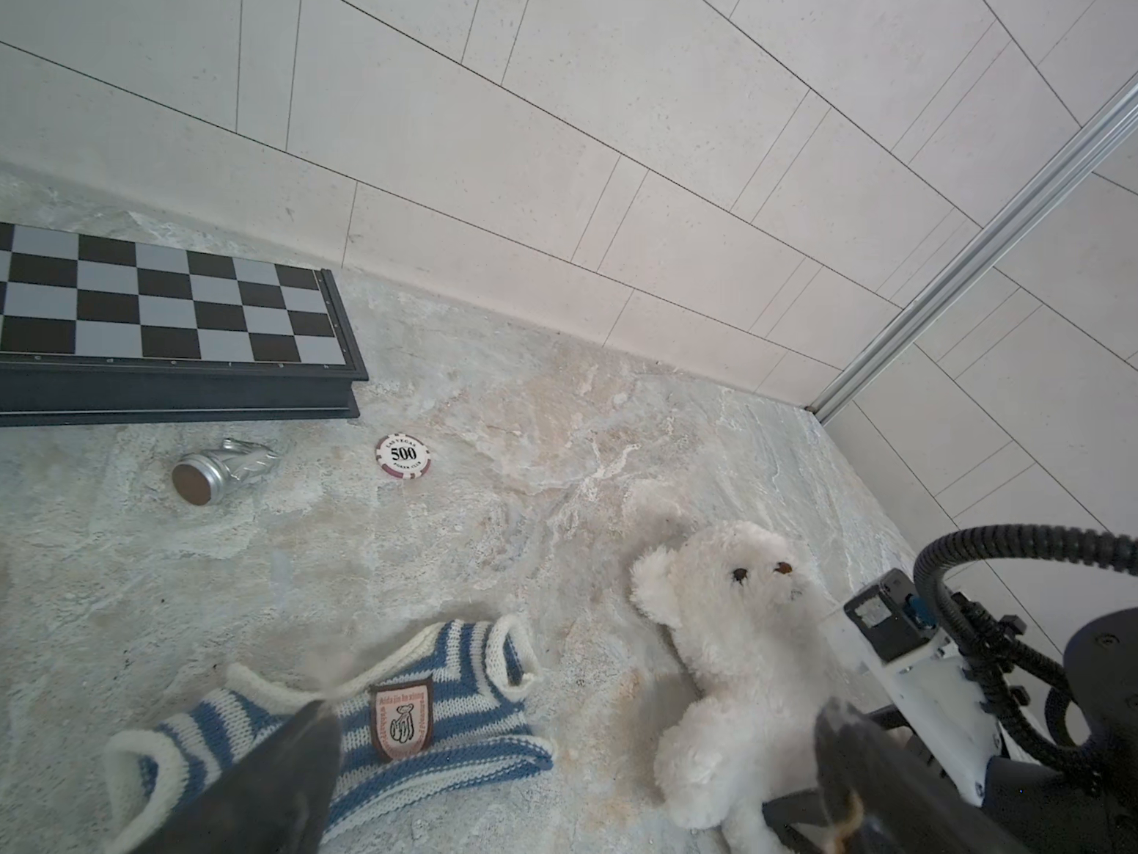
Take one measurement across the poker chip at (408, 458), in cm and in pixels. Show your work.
Physical span: about 3.9 cm
Edges: (378, 444), (427, 468)
Apparent span = sqrt((427 - 378)^2 + (468 - 444)^2) = 55 px
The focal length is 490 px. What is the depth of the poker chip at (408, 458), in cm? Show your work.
Distance from the camera = focal length * physical span / apparent span = 490 * 3.9 / 55 = 34.7 cm
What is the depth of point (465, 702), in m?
0.27
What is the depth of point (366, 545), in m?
0.32
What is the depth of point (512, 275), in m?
0.58
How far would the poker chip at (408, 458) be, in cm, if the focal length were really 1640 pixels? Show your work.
Distance from the camera = focal length * physical span / apparent span = 1640 * 3.9 / 55 = 116.3 cm
